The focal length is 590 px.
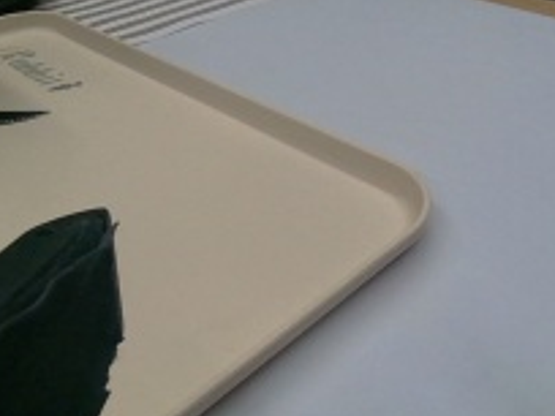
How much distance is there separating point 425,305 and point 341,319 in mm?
31

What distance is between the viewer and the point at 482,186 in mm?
263

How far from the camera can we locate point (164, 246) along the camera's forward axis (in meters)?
0.243

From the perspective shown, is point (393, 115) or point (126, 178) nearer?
point (126, 178)

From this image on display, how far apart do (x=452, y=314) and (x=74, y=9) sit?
0.420m

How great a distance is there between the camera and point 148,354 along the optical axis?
199mm

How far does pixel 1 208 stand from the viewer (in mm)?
273

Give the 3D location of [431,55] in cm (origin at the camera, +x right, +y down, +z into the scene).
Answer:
(10.3, -10.2, 38.5)

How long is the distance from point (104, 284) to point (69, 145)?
9.80 inches

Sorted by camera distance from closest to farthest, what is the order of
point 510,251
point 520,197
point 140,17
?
1. point 510,251
2. point 520,197
3. point 140,17

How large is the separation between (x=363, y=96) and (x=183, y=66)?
125mm

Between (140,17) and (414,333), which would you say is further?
(140,17)

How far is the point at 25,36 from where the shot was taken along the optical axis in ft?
1.465

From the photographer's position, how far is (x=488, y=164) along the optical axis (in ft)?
0.911

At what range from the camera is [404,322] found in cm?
20.4

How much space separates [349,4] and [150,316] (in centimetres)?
35.0

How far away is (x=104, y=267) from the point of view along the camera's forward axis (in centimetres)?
8.2

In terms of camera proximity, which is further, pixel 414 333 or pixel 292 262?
pixel 292 262

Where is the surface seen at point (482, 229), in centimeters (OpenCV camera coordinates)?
(8.5, 0.9, 23.9)

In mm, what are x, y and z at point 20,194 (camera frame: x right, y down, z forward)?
(-117, -6, 281)

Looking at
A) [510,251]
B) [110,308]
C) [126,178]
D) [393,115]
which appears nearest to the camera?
[110,308]

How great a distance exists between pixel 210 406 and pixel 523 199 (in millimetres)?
160

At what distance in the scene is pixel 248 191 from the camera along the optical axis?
269mm
